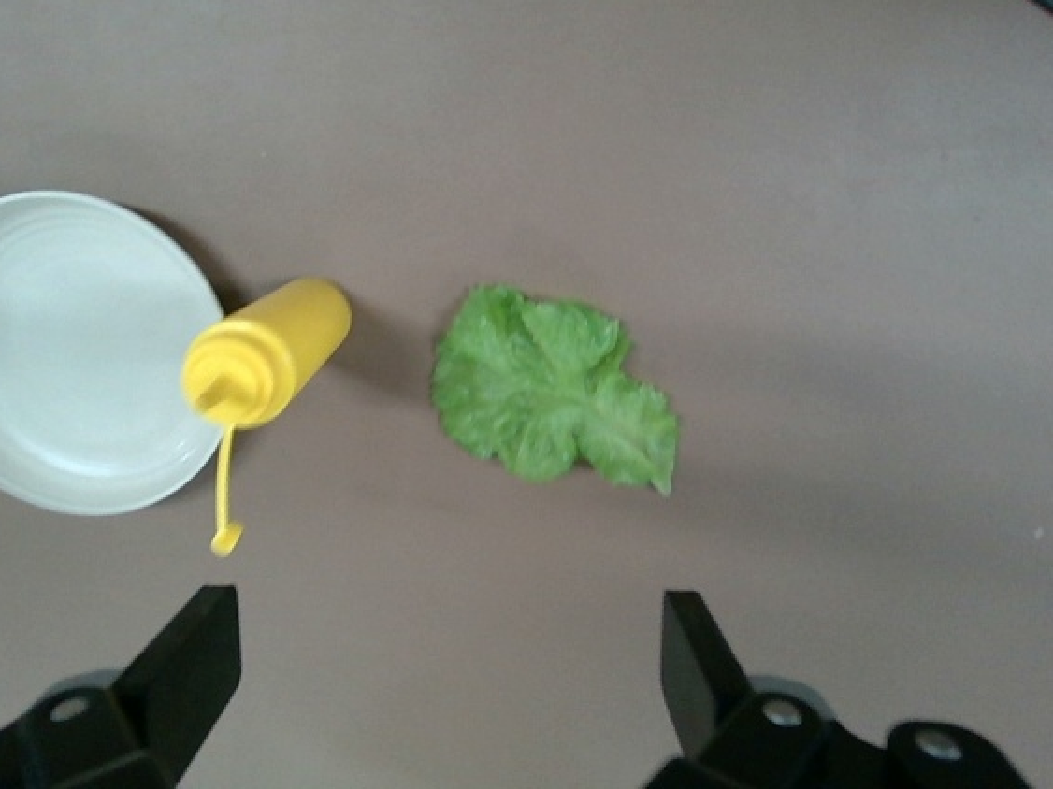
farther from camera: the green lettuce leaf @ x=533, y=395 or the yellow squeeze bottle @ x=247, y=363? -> The green lettuce leaf
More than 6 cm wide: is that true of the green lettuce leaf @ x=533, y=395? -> Yep
